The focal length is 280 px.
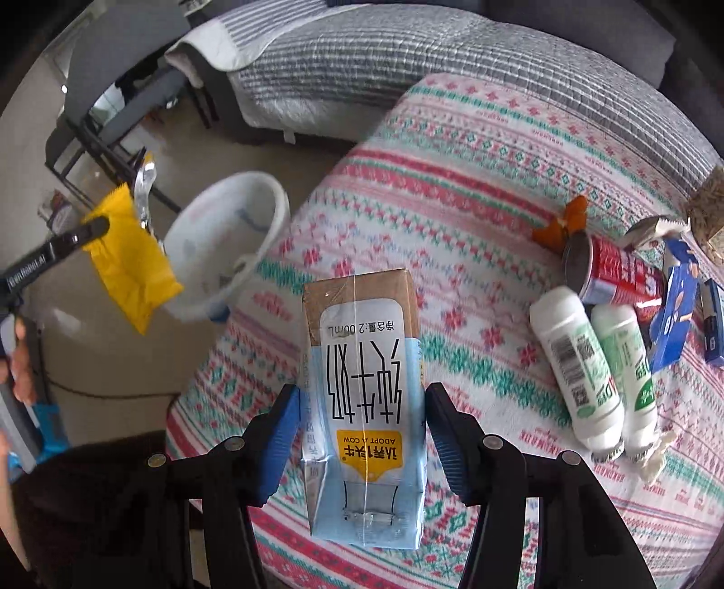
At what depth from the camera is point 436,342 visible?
171mm

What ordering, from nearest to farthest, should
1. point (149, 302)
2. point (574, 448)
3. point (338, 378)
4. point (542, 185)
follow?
point (338, 378), point (574, 448), point (149, 302), point (542, 185)

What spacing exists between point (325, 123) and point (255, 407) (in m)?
0.63

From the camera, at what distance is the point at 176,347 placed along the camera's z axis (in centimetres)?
58.5

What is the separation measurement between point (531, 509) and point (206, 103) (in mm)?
1596

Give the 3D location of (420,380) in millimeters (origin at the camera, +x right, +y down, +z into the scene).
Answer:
(21, 23, 102)

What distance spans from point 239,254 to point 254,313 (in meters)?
0.24

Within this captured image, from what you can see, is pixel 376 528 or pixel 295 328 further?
pixel 295 328

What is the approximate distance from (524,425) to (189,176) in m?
1.22

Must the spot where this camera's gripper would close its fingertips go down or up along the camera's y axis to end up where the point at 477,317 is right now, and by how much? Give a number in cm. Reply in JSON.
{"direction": "up", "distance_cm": 3.7}

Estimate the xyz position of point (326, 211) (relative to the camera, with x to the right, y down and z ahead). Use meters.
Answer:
(-0.032, -0.090, 0.220)

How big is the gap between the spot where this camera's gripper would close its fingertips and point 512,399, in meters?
0.10

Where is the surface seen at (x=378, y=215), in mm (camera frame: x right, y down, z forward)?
(11, -81, 210)

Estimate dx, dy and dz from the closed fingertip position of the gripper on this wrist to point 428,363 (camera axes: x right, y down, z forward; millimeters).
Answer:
(38, -9, 38)

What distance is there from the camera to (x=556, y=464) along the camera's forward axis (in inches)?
2.39

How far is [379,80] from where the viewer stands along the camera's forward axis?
0.36 metres

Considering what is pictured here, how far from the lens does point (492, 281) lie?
179mm

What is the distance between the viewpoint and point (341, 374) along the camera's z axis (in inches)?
4.15

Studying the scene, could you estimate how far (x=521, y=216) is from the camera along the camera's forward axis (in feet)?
0.63

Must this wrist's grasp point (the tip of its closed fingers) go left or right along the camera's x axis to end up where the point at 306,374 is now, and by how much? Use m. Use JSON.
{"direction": "left", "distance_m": 0.025}

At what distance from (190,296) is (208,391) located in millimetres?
181

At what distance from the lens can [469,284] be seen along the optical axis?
18.0cm

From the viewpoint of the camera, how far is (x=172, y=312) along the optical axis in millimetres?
235

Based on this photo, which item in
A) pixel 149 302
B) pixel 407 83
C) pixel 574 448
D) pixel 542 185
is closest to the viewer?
pixel 574 448

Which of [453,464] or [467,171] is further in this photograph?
[467,171]

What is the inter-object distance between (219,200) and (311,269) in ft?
0.71

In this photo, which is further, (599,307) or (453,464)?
(599,307)
